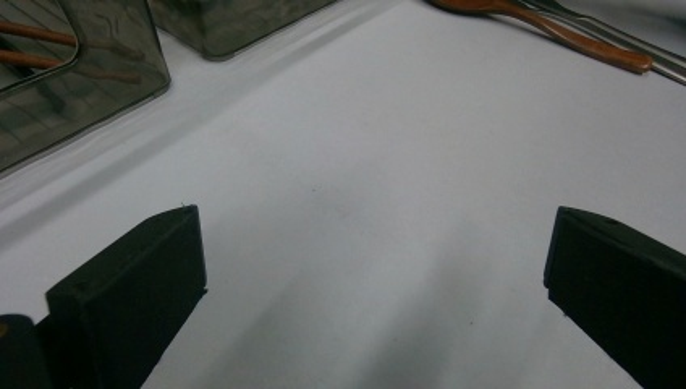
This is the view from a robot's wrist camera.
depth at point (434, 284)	13.7 cm
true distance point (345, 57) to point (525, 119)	11.4 cm
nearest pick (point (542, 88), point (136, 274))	point (136, 274)
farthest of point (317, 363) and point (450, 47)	point (450, 47)
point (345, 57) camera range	21.9 cm
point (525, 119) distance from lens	20.4 cm
